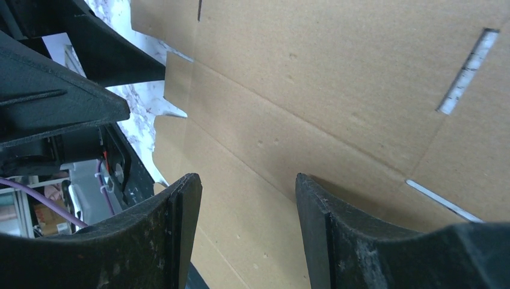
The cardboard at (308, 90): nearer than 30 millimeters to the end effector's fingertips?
No.

